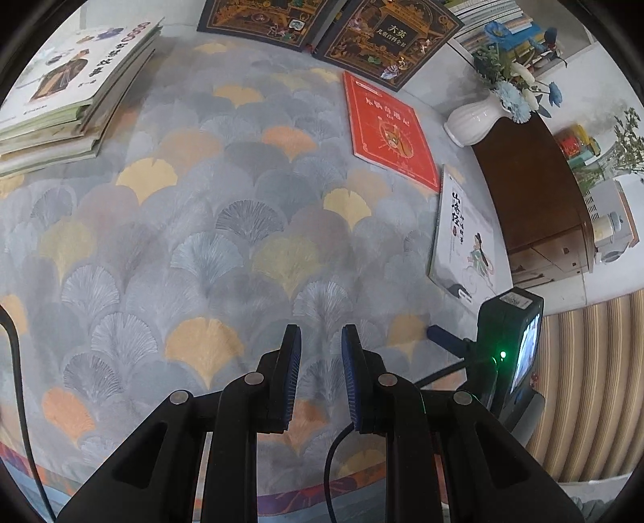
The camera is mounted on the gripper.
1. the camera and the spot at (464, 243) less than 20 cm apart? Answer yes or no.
No
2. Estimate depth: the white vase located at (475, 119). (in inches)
Approx. 15.4 in
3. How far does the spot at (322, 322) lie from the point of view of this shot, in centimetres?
Approx. 20.6 cm
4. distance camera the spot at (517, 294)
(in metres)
Approx. 0.133 m
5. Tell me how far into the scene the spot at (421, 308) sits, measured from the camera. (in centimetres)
Approx. 26.3 cm
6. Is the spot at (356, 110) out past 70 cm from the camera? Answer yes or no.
No
